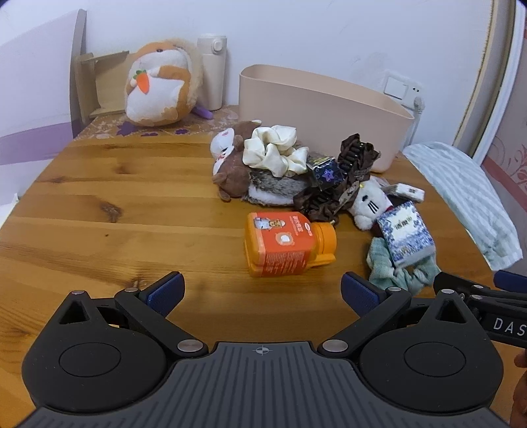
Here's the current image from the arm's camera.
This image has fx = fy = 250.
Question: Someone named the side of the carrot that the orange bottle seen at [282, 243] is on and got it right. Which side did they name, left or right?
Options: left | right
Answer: right

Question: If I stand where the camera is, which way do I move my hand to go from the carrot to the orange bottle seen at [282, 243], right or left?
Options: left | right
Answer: right

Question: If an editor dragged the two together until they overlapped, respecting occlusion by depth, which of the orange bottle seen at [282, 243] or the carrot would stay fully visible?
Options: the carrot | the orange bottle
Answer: the orange bottle

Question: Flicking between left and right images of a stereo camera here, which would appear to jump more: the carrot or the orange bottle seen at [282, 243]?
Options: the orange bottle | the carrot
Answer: the orange bottle

